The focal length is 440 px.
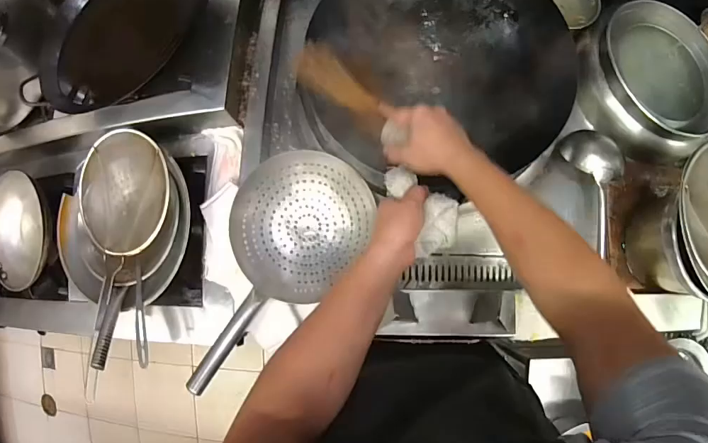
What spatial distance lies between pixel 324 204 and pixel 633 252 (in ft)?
2.061

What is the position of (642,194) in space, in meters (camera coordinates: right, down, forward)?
(0.591, -0.072, 0.758)

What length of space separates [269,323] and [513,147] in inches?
19.76

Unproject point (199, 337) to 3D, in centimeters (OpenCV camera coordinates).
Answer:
(-34.5, 24.7, 89.6)

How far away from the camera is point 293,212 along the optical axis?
0.797m

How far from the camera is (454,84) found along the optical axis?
2.449 feet

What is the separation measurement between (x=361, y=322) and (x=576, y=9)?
74.4 centimetres

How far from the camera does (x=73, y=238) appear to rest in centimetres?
78.5

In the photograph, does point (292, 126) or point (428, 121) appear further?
point (292, 126)

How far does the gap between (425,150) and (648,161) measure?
556mm

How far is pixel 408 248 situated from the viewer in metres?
0.559

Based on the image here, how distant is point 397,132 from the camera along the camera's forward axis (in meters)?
0.591

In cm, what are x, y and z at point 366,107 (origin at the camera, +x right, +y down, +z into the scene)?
(1.6, -17.3, 64.5)

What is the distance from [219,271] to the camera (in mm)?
791

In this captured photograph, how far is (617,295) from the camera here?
37.2 centimetres

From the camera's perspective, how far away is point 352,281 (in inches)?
19.98

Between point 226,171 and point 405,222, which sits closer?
point 405,222

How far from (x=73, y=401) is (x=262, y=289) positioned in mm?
1540

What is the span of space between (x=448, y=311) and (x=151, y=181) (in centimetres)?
61.9

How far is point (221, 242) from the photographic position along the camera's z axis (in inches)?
30.61
